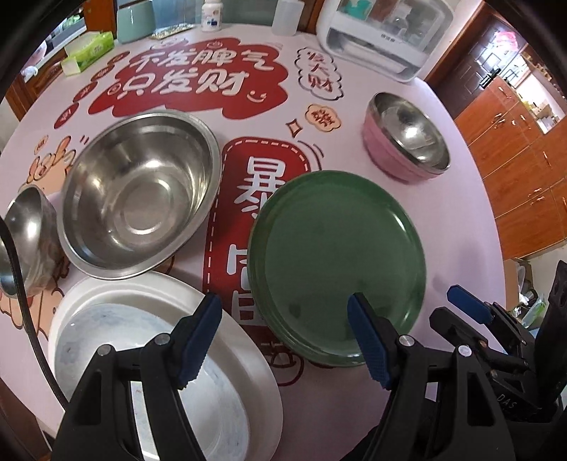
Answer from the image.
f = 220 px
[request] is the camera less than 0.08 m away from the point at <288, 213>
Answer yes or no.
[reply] no
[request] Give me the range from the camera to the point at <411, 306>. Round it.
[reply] 0.18 m
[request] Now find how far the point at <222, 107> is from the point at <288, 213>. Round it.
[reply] 0.17 m
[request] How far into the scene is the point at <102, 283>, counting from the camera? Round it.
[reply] 0.13 m
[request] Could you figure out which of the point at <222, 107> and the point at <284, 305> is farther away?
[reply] the point at <222, 107>
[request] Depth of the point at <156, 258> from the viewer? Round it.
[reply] 0.12 m
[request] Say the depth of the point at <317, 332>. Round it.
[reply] 0.17 m
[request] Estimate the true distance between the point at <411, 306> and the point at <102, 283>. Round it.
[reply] 0.28 m
